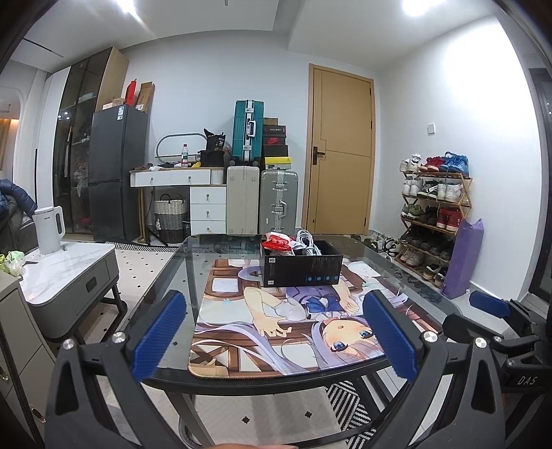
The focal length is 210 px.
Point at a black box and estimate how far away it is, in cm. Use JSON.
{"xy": [297, 270], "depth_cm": 45.0}
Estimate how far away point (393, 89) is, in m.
1.936
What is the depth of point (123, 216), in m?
1.748
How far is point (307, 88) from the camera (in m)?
2.146
